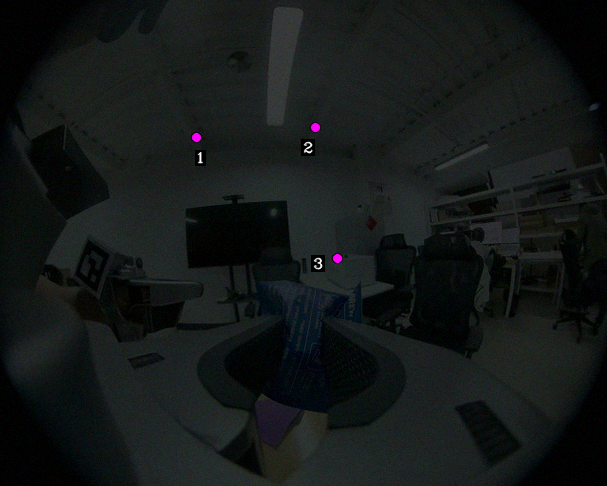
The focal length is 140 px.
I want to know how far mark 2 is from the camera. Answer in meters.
Approximately 2.24 m.
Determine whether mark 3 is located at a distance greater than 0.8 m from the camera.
yes
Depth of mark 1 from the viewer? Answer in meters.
I'd say 2.03 m.
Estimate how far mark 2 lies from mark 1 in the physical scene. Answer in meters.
Around 2.28 m.
